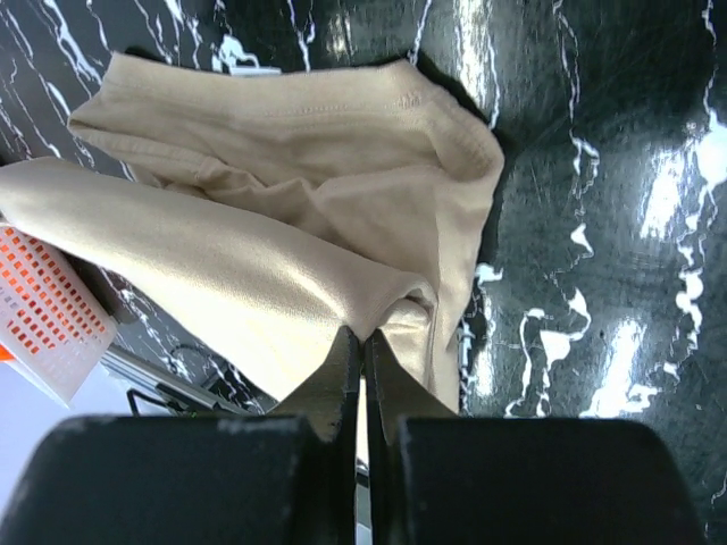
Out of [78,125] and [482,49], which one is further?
[78,125]

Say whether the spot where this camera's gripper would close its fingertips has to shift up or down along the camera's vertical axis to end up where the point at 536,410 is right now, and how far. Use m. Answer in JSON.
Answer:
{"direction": "down", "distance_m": 0.054}

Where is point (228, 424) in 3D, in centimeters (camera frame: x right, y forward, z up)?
(-1.1, 3.4, -1.1)

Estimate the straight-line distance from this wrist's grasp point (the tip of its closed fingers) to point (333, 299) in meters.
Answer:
0.016

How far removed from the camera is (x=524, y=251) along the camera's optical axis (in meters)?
0.184

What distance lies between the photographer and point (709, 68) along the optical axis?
0.386ft

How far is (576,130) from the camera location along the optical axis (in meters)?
0.144

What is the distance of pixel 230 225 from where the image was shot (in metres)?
0.173

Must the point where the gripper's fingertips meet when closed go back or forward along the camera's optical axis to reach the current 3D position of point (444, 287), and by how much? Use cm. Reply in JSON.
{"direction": "forward", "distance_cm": 4.4}

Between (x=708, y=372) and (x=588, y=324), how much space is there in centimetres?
4.7

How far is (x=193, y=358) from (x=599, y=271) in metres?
0.449

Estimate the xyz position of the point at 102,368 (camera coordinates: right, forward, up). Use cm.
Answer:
(-48.4, 80.4, -16.6)

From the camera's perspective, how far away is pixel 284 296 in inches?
6.04

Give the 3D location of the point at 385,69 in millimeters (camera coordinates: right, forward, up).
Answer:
(6, 160, 75)

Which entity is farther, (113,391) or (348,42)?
(113,391)

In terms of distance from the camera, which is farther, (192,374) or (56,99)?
(192,374)

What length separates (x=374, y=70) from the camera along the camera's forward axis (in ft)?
0.535

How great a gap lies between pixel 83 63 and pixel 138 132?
0.191ft

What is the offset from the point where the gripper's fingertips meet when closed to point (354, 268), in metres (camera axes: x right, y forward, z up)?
(-0.003, 0.006, 0.022)

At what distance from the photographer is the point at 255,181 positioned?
0.230m

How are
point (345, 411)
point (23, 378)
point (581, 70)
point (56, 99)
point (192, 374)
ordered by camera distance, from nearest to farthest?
point (345, 411) < point (581, 70) < point (56, 99) < point (192, 374) < point (23, 378)

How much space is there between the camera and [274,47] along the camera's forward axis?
185 millimetres

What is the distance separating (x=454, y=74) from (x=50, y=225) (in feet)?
0.625

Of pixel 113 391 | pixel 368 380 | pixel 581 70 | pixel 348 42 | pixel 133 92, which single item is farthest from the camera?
pixel 113 391

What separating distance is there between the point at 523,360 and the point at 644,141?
12.3 centimetres

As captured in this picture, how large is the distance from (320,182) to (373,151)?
1.39 inches

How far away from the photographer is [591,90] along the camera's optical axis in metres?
0.135
